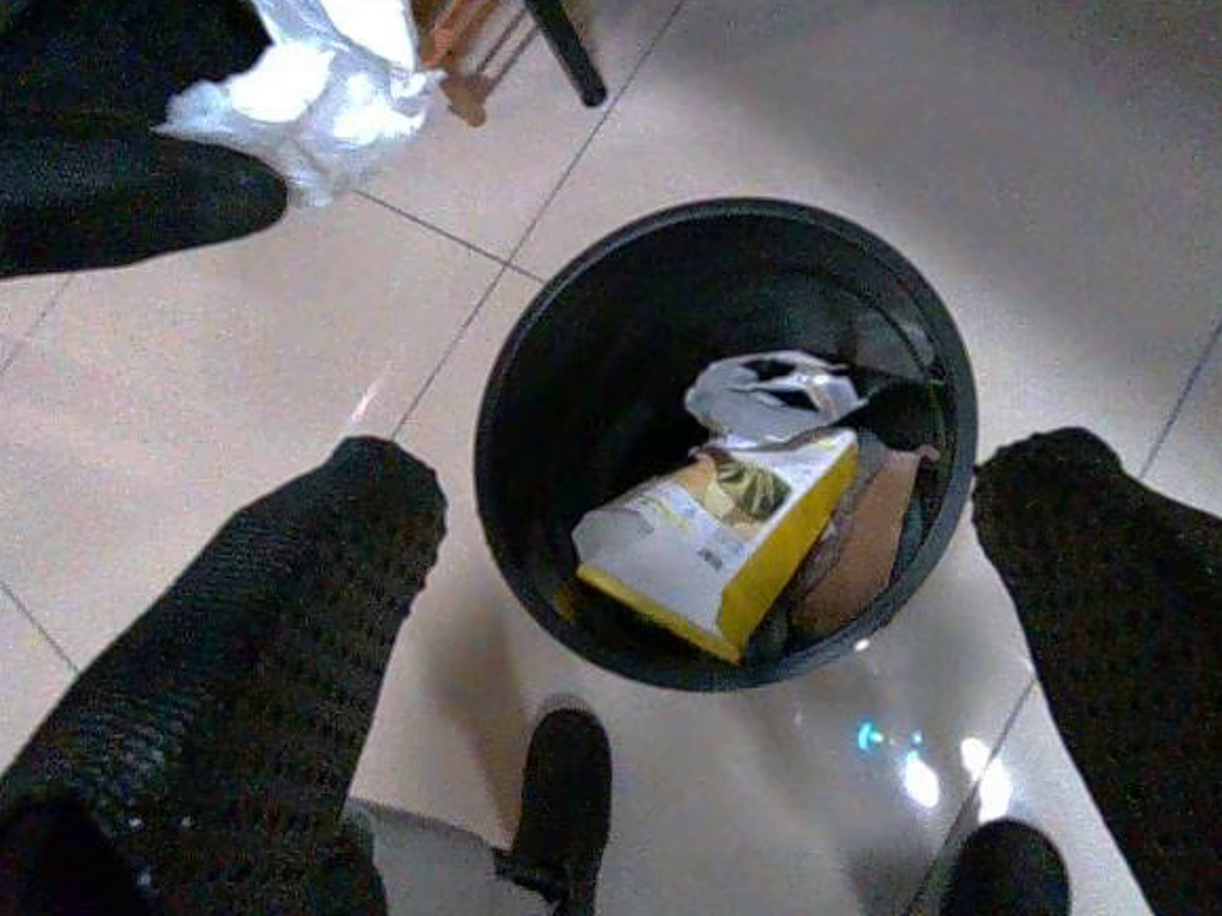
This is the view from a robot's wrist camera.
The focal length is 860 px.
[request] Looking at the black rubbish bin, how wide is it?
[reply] Best guess: 0.247 metres.
